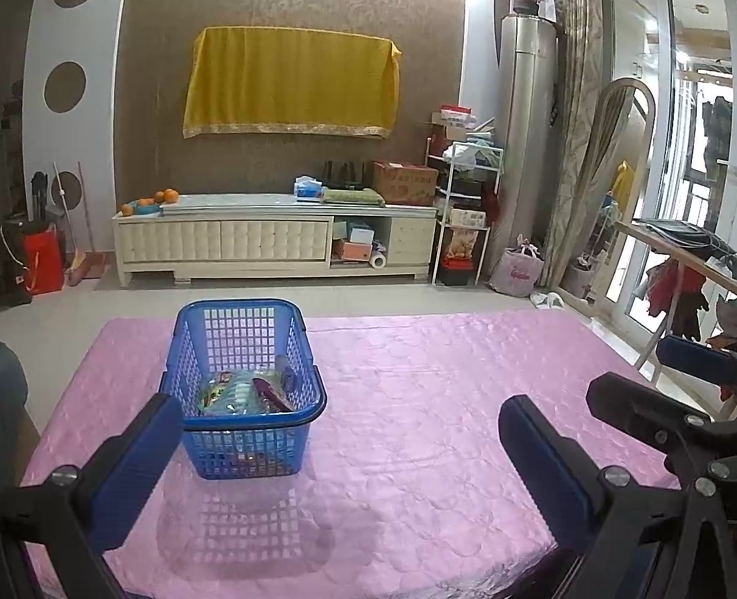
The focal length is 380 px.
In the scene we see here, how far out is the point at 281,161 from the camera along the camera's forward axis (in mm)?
1881

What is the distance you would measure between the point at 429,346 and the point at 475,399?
0.164 metres

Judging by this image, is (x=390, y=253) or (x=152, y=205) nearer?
(x=152, y=205)

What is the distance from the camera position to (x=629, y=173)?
2597 mm

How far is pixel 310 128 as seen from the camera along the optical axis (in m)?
1.774

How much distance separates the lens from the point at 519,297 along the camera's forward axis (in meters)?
2.039

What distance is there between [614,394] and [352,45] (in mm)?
2043

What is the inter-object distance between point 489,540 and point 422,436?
0.185 metres

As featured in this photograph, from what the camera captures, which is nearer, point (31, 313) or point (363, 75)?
point (31, 313)

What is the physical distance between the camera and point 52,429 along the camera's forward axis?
36.1 cm

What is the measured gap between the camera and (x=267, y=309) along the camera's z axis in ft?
1.782

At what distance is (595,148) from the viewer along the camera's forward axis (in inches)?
71.10

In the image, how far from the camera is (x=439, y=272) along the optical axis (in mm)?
2053

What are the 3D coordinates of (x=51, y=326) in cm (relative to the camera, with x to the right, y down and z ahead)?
(-136.5, 13.4, 118.7)

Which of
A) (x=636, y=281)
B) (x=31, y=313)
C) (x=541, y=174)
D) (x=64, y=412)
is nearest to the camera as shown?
(x=64, y=412)

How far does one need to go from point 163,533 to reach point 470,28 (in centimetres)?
254.8

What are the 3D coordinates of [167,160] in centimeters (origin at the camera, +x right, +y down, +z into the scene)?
(-106.7, -74.1, 169.1)

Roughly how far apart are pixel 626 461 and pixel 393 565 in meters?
0.398

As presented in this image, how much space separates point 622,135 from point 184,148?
107.00 inches

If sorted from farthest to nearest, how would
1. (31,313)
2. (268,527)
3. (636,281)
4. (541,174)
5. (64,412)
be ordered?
(541,174) → (636,281) → (31,313) → (64,412) → (268,527)

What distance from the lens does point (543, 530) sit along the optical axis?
1.149ft

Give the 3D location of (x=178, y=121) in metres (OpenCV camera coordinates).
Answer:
(-0.984, -0.931, 1.613)

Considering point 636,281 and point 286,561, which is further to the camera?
point 636,281
